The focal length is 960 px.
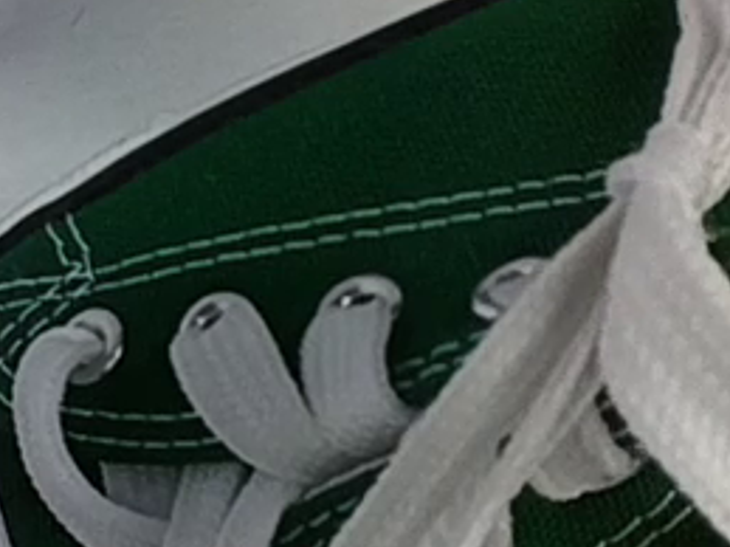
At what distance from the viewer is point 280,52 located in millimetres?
143

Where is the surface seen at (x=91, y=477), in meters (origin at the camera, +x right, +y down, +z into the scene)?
(-0.031, 0.024, 0.105)

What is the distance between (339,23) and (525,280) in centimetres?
6.3

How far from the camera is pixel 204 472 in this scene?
99 millimetres

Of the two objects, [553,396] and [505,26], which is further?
[505,26]

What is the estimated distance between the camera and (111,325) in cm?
10.7

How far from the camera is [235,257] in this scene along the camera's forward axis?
0.347 feet

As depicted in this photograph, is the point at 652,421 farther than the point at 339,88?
No

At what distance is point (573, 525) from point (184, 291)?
1.95 inches

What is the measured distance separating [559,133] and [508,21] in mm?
16

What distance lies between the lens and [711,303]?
0.062 meters

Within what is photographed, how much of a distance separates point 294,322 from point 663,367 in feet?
0.156

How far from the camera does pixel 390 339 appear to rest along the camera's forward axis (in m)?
0.097

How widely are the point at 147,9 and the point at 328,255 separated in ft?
0.226

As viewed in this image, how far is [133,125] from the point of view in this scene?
0.488 ft

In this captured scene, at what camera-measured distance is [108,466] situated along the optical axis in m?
0.104

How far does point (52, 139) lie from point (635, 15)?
9.8cm

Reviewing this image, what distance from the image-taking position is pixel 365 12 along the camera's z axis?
0.140m

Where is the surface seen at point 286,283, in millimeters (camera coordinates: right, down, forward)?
(-8, 1, 103)

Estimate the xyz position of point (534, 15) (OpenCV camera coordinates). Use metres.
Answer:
(0.019, -0.028, 0.103)
